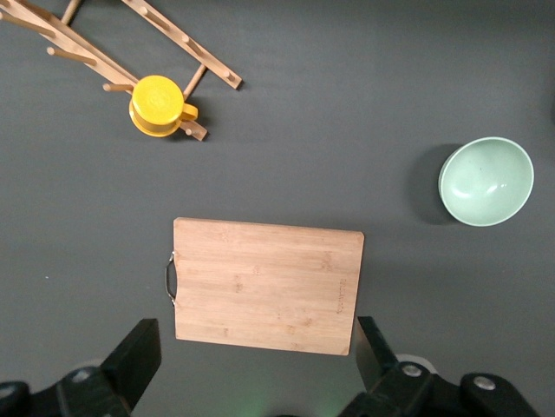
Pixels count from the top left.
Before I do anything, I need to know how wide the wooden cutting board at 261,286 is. Maybe 0.324 meters.
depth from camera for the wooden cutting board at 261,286 About 0.603 meters.
